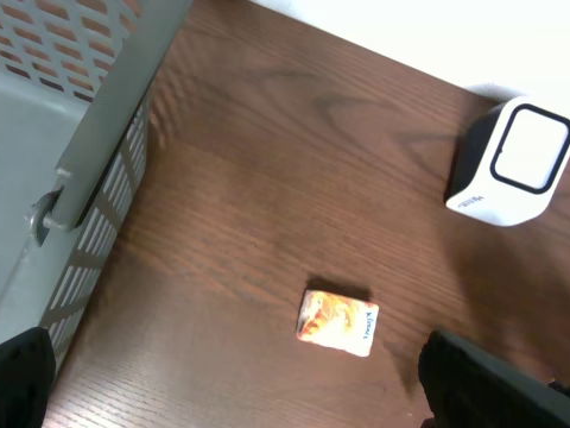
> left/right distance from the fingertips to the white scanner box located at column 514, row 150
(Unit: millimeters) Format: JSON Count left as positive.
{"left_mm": -295}
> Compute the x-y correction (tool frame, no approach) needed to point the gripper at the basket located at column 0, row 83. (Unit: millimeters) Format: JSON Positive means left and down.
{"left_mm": 250, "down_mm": -18}
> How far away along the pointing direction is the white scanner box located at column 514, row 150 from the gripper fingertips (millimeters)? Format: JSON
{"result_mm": 322}
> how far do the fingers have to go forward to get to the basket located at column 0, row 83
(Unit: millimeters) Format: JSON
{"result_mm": 356}
